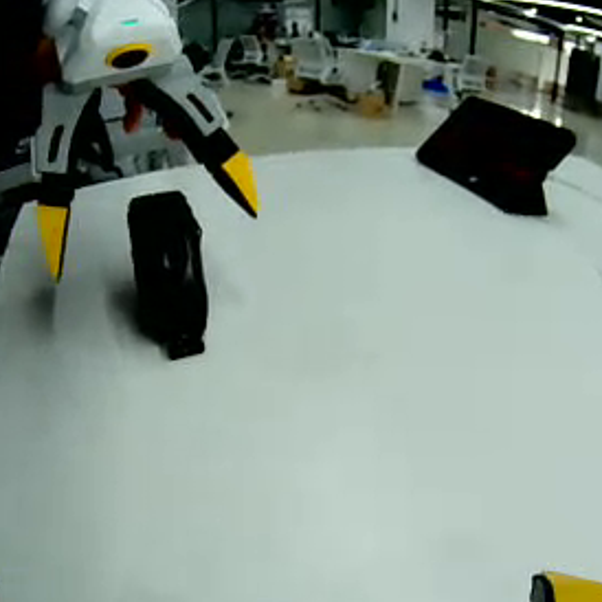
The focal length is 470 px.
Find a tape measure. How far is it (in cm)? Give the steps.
Location: (165, 271)
Endpoints: (135, 278), (203, 271)
Apparent span = sqrt((203 - 135)**2 + (278 - 271)**2) = 68 px
Real span ~ 4.5 cm
Depth = focal length * real span / apparent span = 470 * 4.5 / 68 = 31.1 cm
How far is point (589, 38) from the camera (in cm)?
372.2
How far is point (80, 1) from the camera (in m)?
0.204
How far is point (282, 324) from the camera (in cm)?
32.0
